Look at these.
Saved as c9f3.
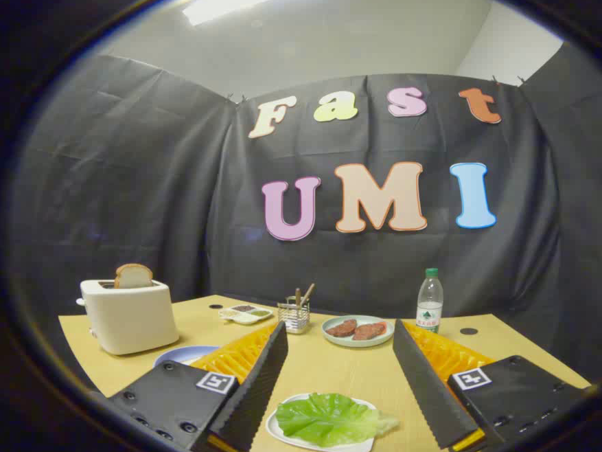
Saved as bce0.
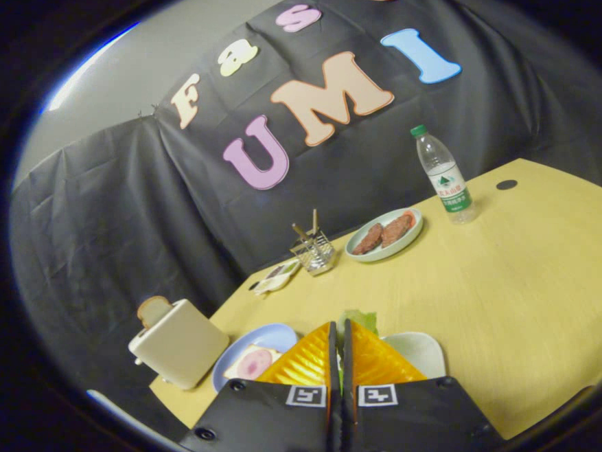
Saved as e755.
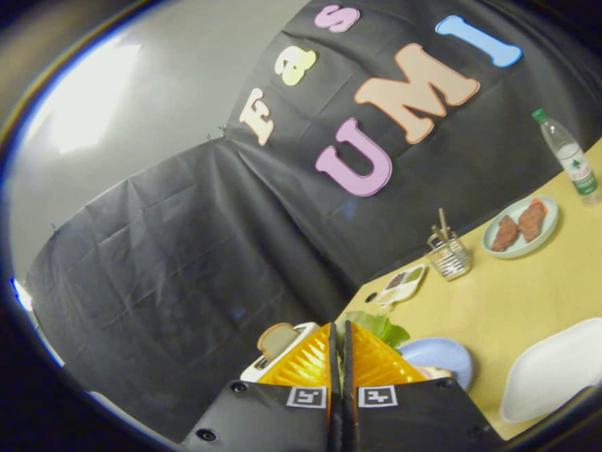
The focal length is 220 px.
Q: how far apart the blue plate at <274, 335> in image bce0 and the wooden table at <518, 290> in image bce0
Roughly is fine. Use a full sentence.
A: The segment joining the blue plate at <274, 335> in image bce0 and the wooden table at <518, 290> in image bce0 has a length of 41 cm.
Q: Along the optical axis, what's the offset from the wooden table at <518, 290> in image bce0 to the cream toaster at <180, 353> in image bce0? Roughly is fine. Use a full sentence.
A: The cream toaster at <180, 353> in image bce0 sits deeper in the scene than the wooden table at <518, 290> in image bce0, by 20 cm.
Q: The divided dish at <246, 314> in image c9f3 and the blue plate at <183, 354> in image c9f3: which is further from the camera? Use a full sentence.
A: Seen from the camera, of the divided dish at <246, 314> in image c9f3 and the blue plate at <183, 354> in image c9f3 the further one is the divided dish.
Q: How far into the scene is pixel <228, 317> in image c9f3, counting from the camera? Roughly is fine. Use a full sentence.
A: The picture puts pixel <228, 317> in image c9f3 at a depth of 70 cm.
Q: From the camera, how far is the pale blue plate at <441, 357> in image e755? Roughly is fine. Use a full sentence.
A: Along the camera's viewing axis, the pale blue plate at <441, 357> in image e755 is 24 cm out.
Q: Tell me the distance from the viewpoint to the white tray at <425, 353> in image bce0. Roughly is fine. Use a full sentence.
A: The estimated depth of the white tray at <425, 353> in image bce0 from the camera is 17 cm.
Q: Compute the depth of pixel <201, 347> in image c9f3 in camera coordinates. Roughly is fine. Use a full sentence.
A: The camera's distance to pixel <201, 347> in image c9f3 comes out to 41 cm.
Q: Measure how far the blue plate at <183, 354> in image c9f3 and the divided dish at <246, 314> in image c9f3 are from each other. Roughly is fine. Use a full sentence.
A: The distance separating the blue plate at <183, 354> in image c9f3 and the divided dish at <246, 314> in image c9f3 is roughly 38 cm.
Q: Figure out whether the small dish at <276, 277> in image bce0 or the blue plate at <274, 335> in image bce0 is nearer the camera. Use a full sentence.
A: When the blue plate at <274, 335> in image bce0 and the small dish at <276, 277> in image bce0 are compared by distance to the camera, the closer is the blue plate.
